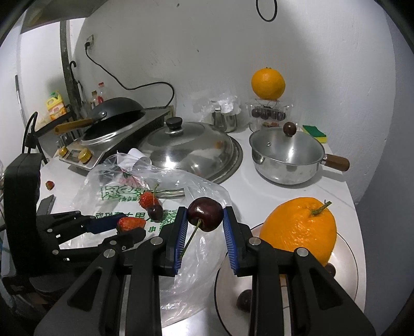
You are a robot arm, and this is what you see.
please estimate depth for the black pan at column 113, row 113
498 mm
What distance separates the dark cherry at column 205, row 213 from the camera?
110 mm
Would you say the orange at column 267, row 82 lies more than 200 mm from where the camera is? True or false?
true
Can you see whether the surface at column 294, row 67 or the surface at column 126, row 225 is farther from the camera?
the surface at column 294, row 67
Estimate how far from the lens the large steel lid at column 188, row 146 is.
339 mm
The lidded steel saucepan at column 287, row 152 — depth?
316 mm
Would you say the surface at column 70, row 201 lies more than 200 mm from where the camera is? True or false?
true
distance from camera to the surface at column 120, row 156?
301 mm
